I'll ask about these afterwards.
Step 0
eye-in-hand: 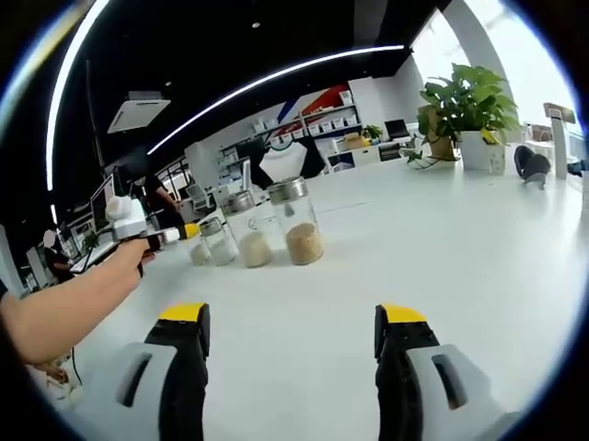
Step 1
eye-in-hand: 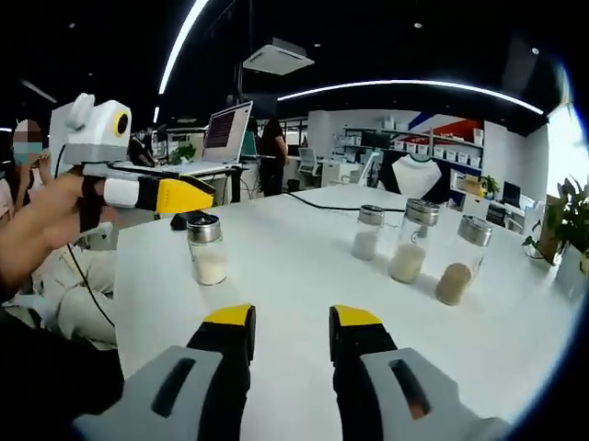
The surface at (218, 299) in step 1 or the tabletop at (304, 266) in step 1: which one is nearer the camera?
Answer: The surface at (218, 299) in step 1 is closest.
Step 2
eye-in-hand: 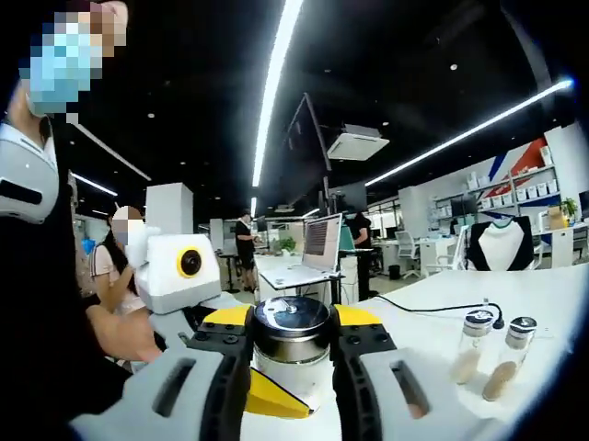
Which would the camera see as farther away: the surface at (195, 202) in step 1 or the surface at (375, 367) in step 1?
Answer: The surface at (195, 202) in step 1 is deeper.
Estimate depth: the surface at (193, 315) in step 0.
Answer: That's 0.09 m.
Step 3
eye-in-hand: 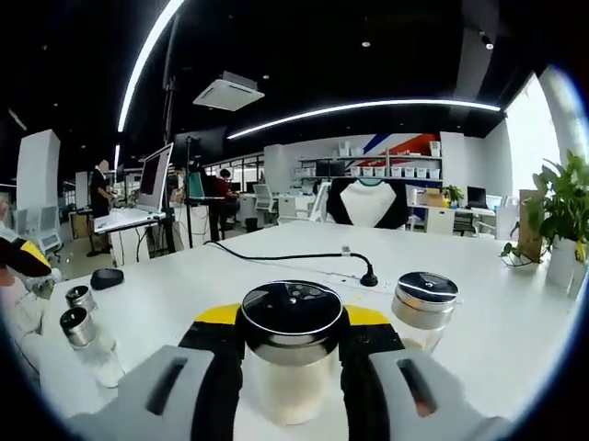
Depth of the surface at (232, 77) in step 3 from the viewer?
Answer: 2.23 m or so.
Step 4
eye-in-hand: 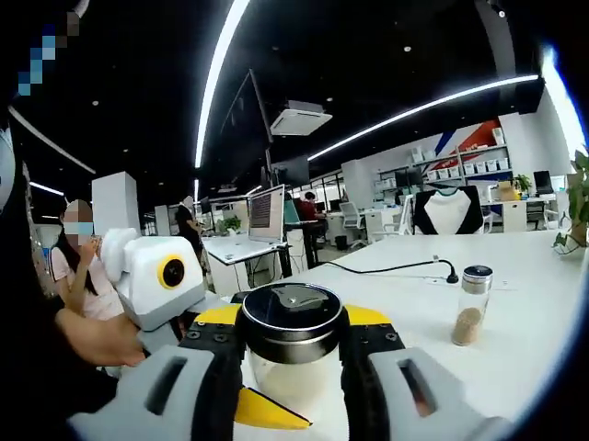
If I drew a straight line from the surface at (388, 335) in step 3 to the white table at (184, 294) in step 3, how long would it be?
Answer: ~0.36 m
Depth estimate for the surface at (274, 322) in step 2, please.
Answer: Maybe 0.09 m.
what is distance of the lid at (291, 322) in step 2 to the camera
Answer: I'd estimate 0.09 m.
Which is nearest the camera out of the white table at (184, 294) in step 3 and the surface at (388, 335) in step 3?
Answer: The closer one is the surface at (388, 335) in step 3.
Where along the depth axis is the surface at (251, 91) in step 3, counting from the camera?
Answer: 2.55 m, roughly.
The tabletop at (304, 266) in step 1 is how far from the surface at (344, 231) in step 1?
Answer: Estimated: 0.19 m.
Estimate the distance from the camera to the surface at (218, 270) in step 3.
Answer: I'd say 0.43 m.
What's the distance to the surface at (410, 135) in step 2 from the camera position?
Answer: 3.06 m from the camera.
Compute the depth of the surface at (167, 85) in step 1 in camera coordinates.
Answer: The camera is 2.95 m from the surface at (167, 85) in step 1.
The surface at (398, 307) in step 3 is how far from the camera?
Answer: 0.12 m, roughly.
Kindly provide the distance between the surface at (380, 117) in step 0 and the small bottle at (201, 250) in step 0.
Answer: Close to 5.11 m.
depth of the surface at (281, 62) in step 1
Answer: Somewhere near 2.40 m.
